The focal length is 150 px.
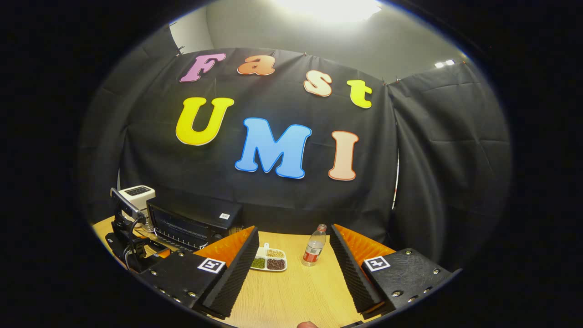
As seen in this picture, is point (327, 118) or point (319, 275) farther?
point (327, 118)

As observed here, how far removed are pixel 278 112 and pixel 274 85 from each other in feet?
0.632

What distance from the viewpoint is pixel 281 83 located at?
0.648m

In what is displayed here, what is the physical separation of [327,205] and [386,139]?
0.558m

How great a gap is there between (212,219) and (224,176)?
10.85 inches

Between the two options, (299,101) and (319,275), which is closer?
(319,275)

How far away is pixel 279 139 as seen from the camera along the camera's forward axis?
63.7 centimetres

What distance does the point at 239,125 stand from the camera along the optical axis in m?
0.611

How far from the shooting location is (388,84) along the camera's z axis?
796mm

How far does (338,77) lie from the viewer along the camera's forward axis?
0.728 metres

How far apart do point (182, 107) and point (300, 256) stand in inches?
39.66

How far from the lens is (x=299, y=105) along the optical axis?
65.7 centimetres

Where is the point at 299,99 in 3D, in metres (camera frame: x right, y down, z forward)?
(0.033, -0.382, 0.659)

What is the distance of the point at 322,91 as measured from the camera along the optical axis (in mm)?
688

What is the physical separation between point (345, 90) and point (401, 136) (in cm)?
47.9

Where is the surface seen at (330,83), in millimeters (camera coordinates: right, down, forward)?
(226, -567, 710)

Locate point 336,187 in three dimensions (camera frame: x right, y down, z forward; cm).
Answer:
(21.5, 11.2, 68.6)

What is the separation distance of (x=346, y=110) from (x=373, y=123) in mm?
195

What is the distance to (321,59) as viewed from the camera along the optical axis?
729 mm

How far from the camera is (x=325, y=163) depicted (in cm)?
67.6
